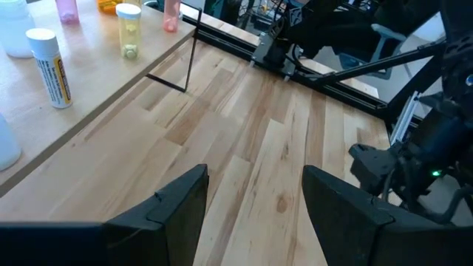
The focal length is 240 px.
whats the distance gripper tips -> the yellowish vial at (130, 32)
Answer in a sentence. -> The gap between the jaw tips and the yellowish vial at (130, 32) is about 277 mm.
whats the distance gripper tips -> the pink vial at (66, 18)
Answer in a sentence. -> The gap between the jaw tips and the pink vial at (66, 18) is about 370 mm.
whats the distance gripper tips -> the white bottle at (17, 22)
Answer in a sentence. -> The gap between the jaw tips and the white bottle at (17, 22) is about 304 mm.
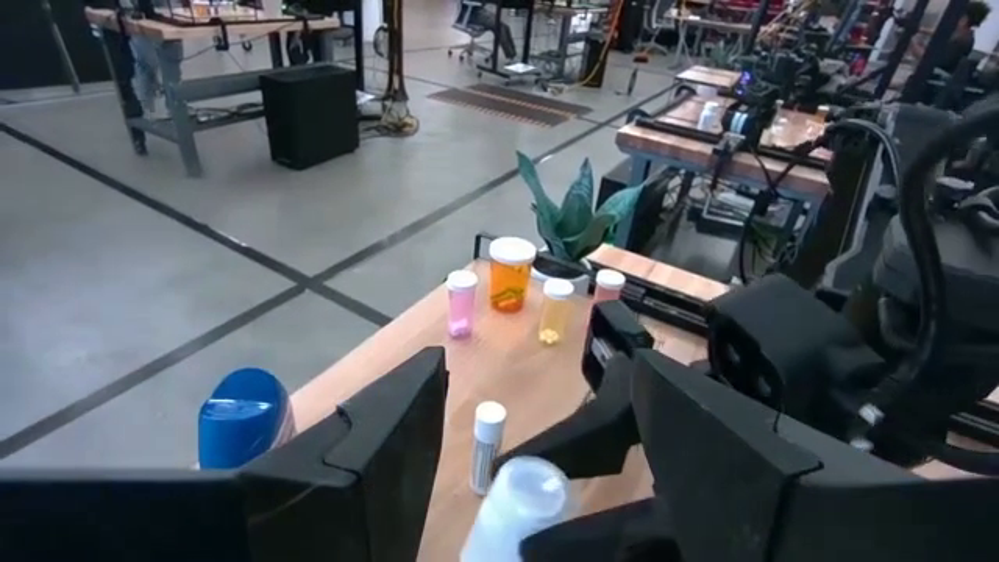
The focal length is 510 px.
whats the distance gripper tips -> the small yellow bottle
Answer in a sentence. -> The gap between the jaw tips and the small yellow bottle is about 365 mm.
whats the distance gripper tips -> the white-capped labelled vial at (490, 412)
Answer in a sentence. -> The gap between the jaw tips and the white-capped labelled vial at (490, 412) is about 209 mm.
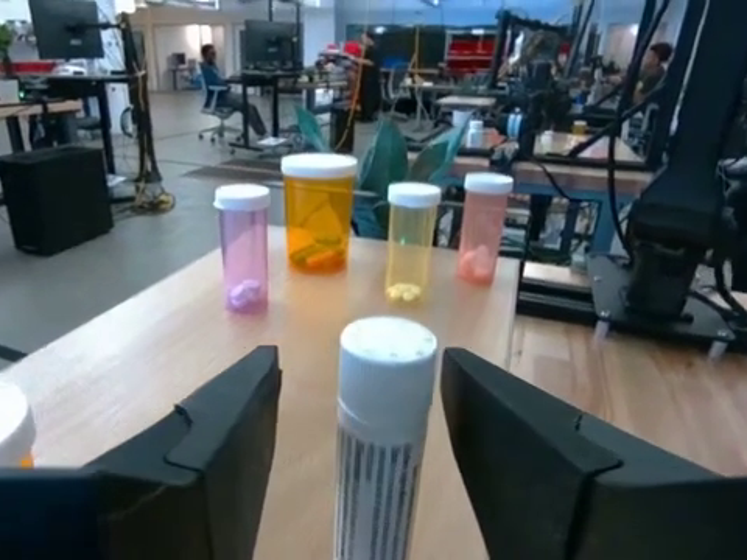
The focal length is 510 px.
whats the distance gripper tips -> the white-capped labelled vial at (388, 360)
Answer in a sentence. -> The gap between the jaw tips and the white-capped labelled vial at (388, 360) is about 26 mm.
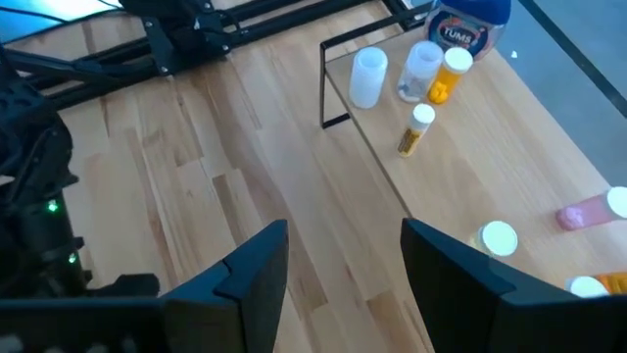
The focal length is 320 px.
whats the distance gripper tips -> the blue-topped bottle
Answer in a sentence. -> The gap between the jaw tips and the blue-topped bottle is about 295 mm.
